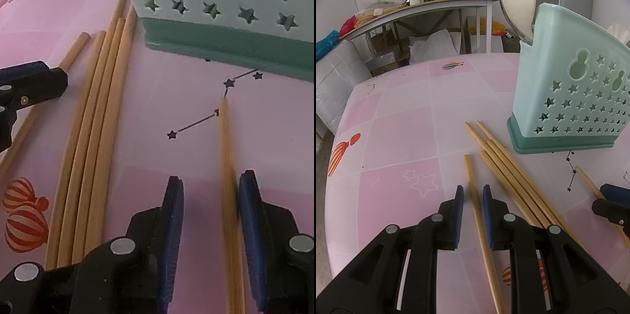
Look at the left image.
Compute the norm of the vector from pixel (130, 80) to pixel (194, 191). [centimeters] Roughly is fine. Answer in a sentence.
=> The actual distance between pixel (130, 80) and pixel (194, 191) is close to 8 centimeters.
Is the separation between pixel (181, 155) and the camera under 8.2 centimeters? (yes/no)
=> No
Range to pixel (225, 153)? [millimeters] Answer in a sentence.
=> The z-distance from the camera to pixel (225, 153) is 138 millimeters.
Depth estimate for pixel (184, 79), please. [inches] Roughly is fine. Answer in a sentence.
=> In this image, the depth of pixel (184, 79) is roughly 7 inches.
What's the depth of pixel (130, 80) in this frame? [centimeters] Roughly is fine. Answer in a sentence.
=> From the lens, pixel (130, 80) is about 18 centimeters away.
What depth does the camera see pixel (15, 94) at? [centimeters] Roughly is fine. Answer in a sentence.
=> Seen from the camera, pixel (15, 94) lies at a depth of 16 centimeters.
